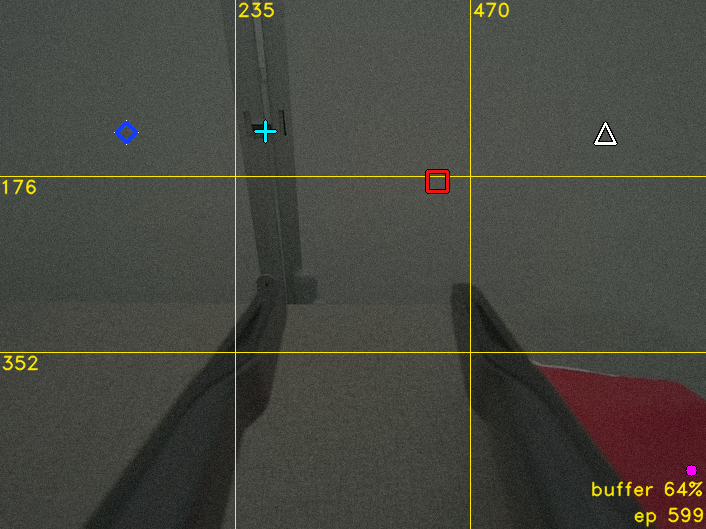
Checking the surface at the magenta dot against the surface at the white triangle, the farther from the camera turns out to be the surface at the white triangle.
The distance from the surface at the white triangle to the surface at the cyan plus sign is 18 in.
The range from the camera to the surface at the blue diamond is 22 in.
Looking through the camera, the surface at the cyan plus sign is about 22 in away.
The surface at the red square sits 23 in from the camera.
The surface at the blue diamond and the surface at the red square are 17 in apart.
